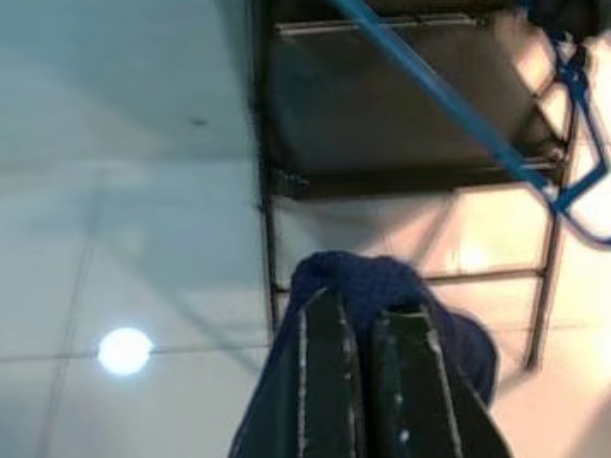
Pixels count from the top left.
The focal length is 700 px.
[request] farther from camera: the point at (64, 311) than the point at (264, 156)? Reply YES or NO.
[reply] YES
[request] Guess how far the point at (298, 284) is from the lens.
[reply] Roughly 10.5 cm
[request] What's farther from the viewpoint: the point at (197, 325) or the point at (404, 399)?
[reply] The point at (197, 325)
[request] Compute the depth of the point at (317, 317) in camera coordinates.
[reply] Roughly 8.7 cm
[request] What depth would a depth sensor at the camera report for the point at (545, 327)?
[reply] Roughly 115.2 cm
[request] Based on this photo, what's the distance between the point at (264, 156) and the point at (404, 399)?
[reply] Roughly 80.9 cm
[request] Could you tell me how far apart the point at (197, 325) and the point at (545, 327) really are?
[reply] Roughly 56.9 cm
